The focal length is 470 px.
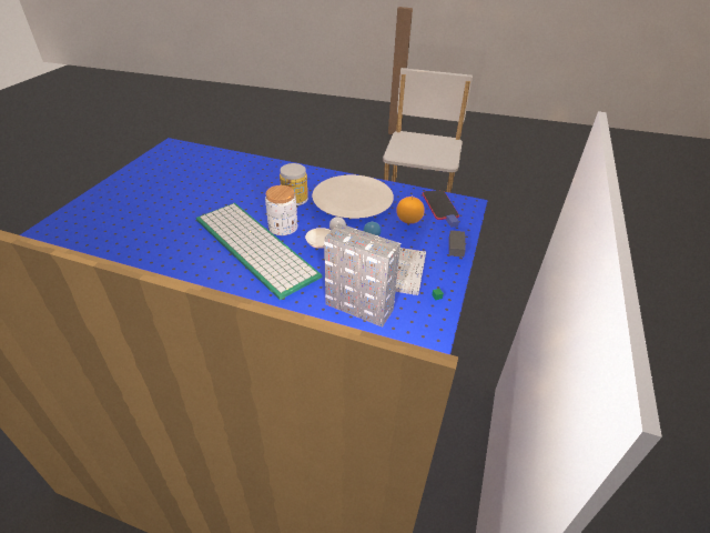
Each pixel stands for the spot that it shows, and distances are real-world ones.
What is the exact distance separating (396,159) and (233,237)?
1.633 meters

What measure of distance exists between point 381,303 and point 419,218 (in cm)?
42.1

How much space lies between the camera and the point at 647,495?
5.679 feet

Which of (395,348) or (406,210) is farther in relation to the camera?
(406,210)

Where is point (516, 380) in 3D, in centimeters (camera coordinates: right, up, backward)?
(53.1, -37.4, -154.0)

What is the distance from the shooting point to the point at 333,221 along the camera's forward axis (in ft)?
4.349

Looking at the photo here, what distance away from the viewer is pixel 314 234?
1.328 metres

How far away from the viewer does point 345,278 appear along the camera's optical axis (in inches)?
40.97

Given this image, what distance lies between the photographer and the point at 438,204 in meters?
1.468

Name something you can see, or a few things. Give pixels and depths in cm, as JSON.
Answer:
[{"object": "jar", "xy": [281, 210], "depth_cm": 127.5}, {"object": "bowl", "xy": [316, 237], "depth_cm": 132.8}, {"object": "box", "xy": [361, 273], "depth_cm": 100.9}]

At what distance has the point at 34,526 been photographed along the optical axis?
1.597 m

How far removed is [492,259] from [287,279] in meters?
1.881

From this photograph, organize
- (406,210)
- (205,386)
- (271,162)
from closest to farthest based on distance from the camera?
1. (205,386)
2. (406,210)
3. (271,162)

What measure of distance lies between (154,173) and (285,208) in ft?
1.973

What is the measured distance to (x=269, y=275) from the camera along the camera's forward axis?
117.9 centimetres

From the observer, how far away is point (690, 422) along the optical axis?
77.57 inches

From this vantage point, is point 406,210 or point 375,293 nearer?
point 375,293

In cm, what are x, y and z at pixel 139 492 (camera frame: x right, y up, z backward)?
(-61.7, -64.5, -133.6)
